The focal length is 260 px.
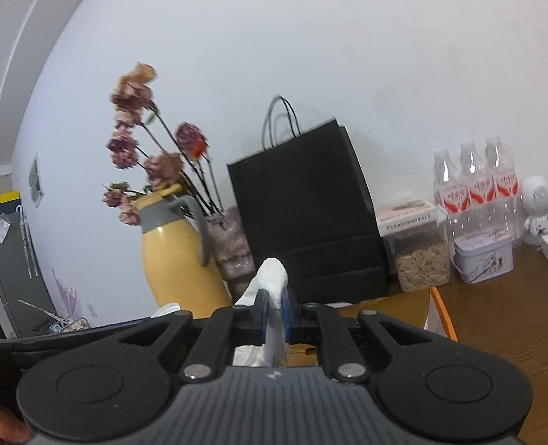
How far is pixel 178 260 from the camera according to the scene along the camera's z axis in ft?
1.404

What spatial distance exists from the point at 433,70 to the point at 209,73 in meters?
0.540

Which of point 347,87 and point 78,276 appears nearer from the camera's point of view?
point 347,87

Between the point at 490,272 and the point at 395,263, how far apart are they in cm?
17.5

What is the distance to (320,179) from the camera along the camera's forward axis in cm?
44.3

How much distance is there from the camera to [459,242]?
377 mm

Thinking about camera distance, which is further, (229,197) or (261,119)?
(229,197)

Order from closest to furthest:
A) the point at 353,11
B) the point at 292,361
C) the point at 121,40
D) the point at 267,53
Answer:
the point at 292,361
the point at 353,11
the point at 267,53
the point at 121,40

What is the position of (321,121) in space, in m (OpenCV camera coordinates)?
(0.100, -0.214, 0.525)

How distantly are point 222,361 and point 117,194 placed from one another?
0.675m

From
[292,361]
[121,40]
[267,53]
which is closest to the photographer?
[292,361]

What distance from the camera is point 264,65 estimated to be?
21.38 inches

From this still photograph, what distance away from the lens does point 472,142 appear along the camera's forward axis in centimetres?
37.8

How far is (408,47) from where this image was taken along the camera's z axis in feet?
1.327

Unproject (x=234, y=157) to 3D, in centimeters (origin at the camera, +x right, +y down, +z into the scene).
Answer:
(-9.6, -15.8, 62.6)

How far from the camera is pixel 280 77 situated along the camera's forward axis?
1.755 ft

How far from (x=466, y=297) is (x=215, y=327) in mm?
401

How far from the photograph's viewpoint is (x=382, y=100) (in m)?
0.462

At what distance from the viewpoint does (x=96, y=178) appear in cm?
93.2

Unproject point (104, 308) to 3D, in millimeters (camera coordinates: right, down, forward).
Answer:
(-926, 461, 1167)

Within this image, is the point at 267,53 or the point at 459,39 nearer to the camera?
the point at 459,39

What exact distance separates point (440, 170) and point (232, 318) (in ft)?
1.622

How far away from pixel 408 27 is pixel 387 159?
30.9cm
